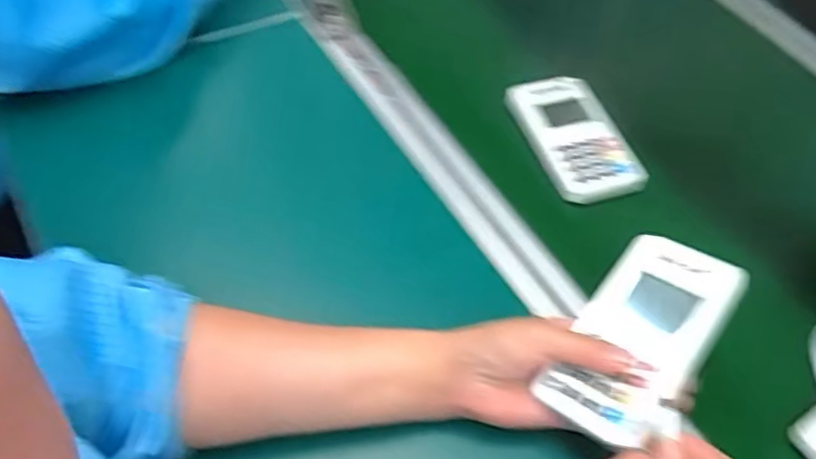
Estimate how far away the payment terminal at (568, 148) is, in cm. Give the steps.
Endpoints: (538, 80), (613, 198)
Physical size ≈ 12.9 cm
Apparent size = √((613 - 538)² + (198 - 80)²) = 140 px
Focal length ≈ 670 px
Distance from the camera = focal length × physical size / apparent size = 670 × 12.9 / 140 = 61.7 cm
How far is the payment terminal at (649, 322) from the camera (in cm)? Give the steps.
Endpoints: (687, 245), (590, 438)
Physical size ≈ 13.9 cm
Apparent size = √((687 - 590)² + (438 - 245)²) = 216 px
Distance from the camera = focal length × physical size / apparent size = 670 × 13.9 / 216 = 43.1 cm
